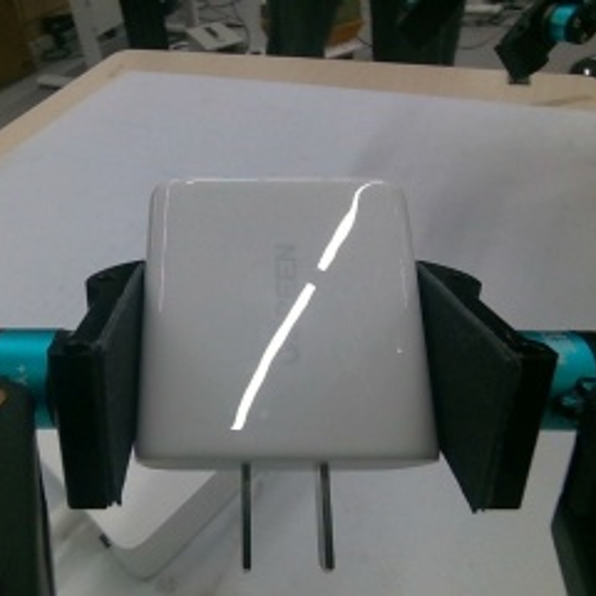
The true width of the charger block at (284, 378) is 5 cm.
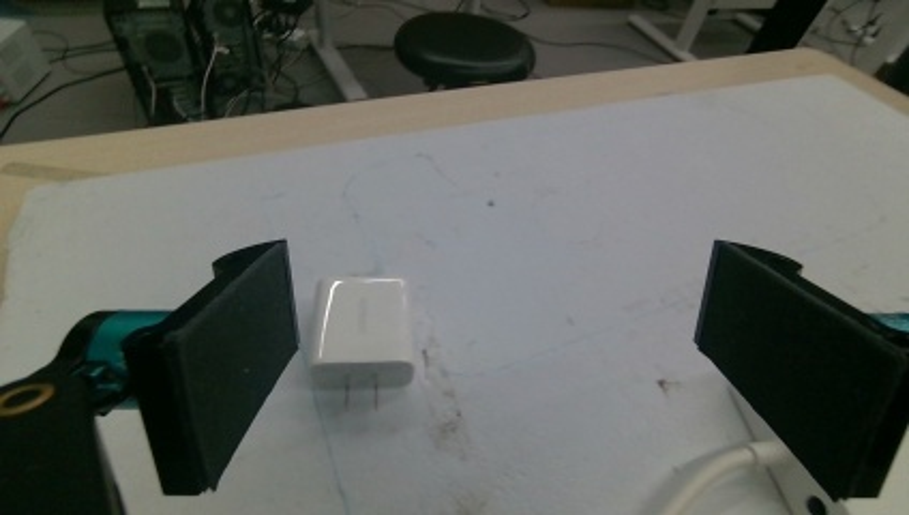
The true width of the white charger is 4 cm.
